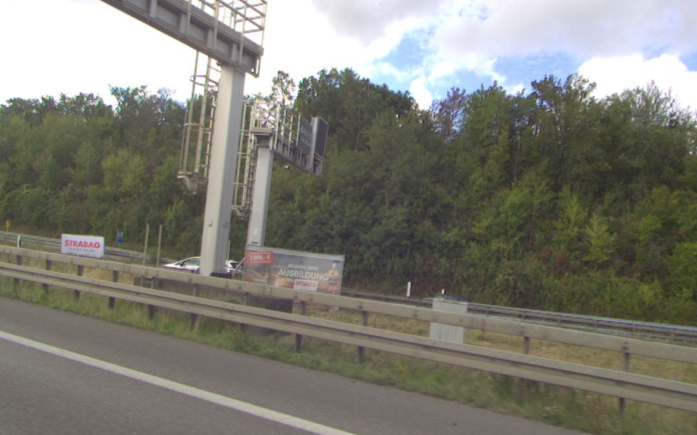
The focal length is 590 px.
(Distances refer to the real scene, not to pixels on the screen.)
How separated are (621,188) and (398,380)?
6346 cm

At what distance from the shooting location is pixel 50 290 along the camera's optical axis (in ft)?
50.5

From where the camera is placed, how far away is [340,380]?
8.41 meters

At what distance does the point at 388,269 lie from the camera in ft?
176

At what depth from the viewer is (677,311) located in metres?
49.1

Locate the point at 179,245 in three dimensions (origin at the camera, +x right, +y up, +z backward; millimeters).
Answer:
(-18508, -3006, -64984)

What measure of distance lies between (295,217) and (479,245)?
773 inches

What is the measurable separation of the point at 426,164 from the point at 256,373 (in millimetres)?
53869

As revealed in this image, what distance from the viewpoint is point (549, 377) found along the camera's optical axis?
24.6ft

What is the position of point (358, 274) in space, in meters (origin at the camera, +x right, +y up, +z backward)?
(0.96, -5.31, -56.05)

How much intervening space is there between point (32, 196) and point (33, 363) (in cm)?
7905

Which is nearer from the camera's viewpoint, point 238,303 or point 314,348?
point 314,348

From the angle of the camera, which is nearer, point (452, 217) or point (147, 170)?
point (452, 217)

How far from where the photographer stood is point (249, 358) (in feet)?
31.0

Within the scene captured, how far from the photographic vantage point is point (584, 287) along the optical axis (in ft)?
165

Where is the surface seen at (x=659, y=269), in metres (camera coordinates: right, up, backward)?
(29.43, -4.72, -54.74)

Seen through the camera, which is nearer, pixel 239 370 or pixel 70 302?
pixel 239 370

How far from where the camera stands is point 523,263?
52794mm

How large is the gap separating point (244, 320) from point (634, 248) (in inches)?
2113

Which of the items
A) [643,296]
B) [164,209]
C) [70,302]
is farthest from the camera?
[164,209]

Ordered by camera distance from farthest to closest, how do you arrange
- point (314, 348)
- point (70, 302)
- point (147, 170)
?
point (147, 170) → point (70, 302) → point (314, 348)

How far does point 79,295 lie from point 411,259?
4361 cm

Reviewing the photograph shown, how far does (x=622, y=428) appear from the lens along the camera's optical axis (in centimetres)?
708
